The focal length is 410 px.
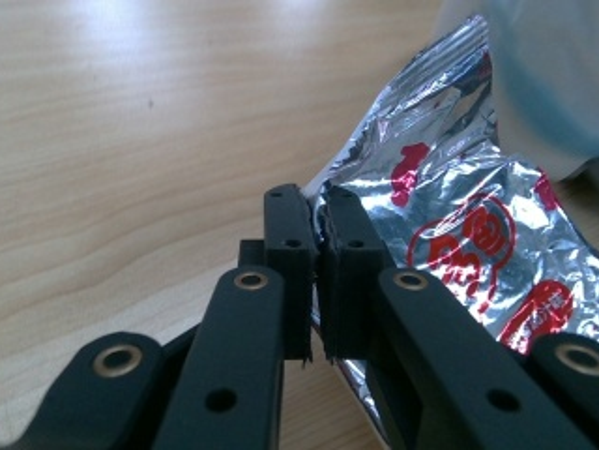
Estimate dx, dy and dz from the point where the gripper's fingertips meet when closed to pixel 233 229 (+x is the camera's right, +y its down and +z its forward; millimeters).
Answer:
(-31, 7, 79)

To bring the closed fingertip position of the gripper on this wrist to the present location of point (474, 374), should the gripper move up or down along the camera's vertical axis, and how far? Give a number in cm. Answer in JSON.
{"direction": "down", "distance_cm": 2.4}

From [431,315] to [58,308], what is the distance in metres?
0.141

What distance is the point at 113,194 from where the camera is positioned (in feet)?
0.607

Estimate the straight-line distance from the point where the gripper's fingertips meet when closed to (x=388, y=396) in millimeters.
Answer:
52

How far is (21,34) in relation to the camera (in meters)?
0.241

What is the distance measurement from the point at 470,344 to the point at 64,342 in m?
0.140

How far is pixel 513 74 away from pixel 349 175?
0.157 metres

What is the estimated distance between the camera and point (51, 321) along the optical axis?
14.6cm

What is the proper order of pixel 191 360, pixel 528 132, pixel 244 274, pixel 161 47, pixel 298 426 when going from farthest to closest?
pixel 161 47 → pixel 528 132 → pixel 298 426 → pixel 244 274 → pixel 191 360

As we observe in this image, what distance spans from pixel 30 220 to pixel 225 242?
0.084m

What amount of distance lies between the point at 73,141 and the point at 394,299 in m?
0.191

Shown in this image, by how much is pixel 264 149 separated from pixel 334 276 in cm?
15.1

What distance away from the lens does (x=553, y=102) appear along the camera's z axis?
0.691ft

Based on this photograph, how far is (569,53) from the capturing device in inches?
7.58

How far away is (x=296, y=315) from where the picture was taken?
0.087m

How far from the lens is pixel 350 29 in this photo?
0.328 m

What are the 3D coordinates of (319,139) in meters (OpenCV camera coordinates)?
(0.011, -0.049, 0.237)

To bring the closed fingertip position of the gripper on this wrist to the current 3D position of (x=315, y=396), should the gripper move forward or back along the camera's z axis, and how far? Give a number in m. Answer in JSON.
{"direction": "forward", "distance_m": 0.040}

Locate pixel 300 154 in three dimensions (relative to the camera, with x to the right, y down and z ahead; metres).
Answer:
(0.000, -0.039, 0.227)

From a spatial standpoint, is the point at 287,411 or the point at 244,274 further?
the point at 287,411

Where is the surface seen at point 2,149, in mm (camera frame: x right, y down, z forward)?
(-143, -36, 187)

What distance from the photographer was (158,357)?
59mm

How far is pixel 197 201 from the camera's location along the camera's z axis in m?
0.193

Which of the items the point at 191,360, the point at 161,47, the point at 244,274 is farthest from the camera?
the point at 161,47

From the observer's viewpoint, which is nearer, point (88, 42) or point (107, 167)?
point (107, 167)

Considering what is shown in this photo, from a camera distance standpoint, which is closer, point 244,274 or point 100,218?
point 244,274
